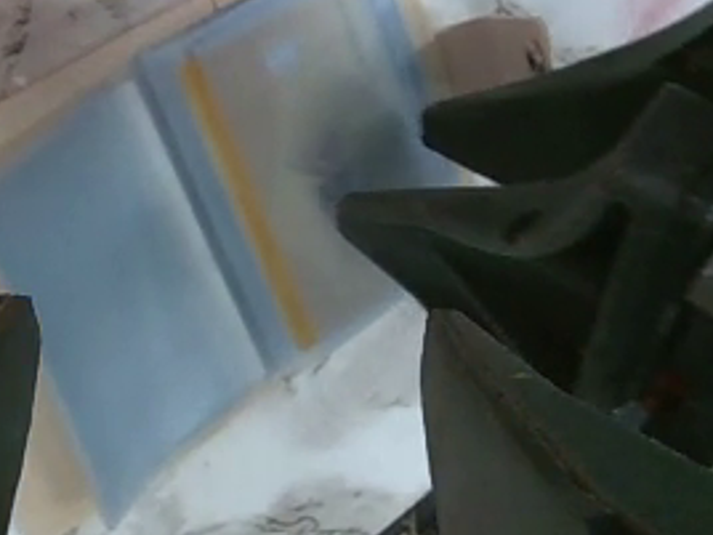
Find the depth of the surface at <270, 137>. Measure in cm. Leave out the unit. 26.3
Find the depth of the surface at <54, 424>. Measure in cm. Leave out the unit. 25.2
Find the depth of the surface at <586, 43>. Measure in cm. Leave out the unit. 33.1
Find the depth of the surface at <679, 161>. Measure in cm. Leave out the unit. 15.0
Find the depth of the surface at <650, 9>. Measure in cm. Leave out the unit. 34.4
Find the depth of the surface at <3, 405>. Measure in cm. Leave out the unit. 12.9
